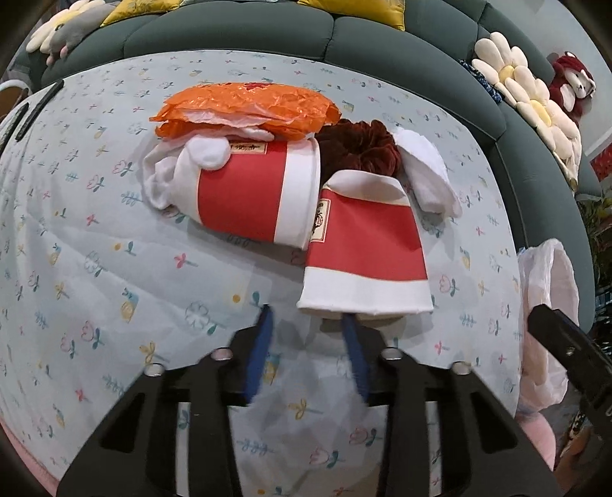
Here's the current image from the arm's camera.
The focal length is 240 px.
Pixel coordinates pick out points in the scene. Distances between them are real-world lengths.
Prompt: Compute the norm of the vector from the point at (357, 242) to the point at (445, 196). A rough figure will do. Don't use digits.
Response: ten centimetres

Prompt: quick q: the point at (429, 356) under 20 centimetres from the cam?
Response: yes

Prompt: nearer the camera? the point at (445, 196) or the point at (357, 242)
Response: the point at (357, 242)

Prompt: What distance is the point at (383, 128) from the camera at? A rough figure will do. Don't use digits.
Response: eighteen centimetres

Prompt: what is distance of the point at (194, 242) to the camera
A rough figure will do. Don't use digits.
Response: fourteen centimetres

